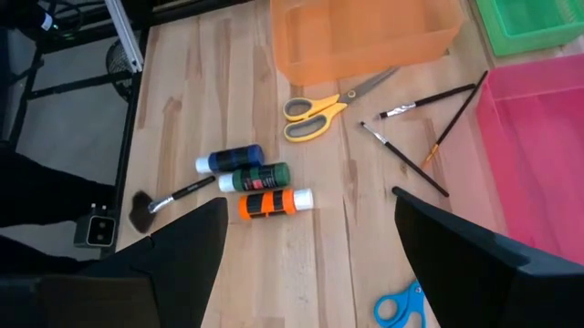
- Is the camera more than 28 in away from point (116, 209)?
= No
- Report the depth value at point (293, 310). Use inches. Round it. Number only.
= 15
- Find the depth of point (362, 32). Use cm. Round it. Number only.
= 48
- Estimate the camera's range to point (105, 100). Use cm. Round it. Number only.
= 180
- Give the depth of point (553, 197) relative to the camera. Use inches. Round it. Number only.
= 14
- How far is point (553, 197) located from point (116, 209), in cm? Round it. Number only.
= 61
